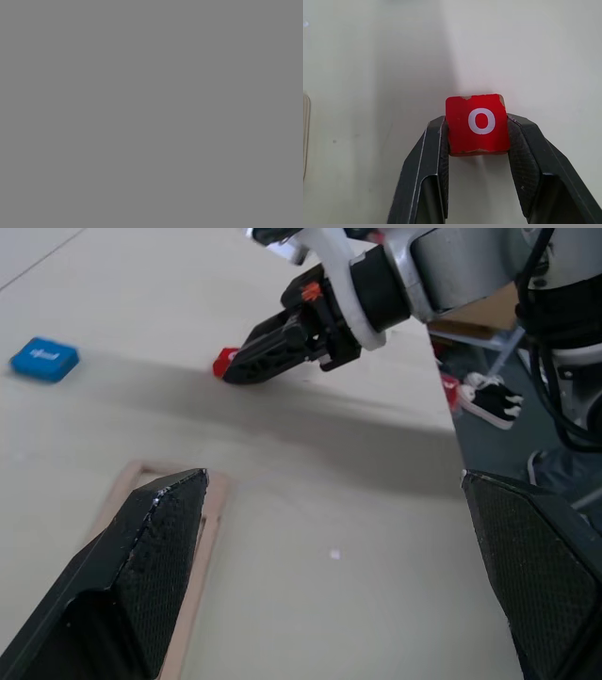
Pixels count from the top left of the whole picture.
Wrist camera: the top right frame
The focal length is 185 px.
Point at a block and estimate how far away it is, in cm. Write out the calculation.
Pixel: (477, 123)
Edges: (475, 95), (478, 150)
Size in the image = sqrt((478 - 475)**2 + (150 - 95)**2) = 55 px
Real size ~ 2.9 cm
Depth = focal length * real size / size in the image = 185 * 2.9 / 55 = 9.8 cm
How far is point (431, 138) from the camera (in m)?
0.07
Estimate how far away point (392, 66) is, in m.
0.13
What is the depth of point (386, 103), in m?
0.12
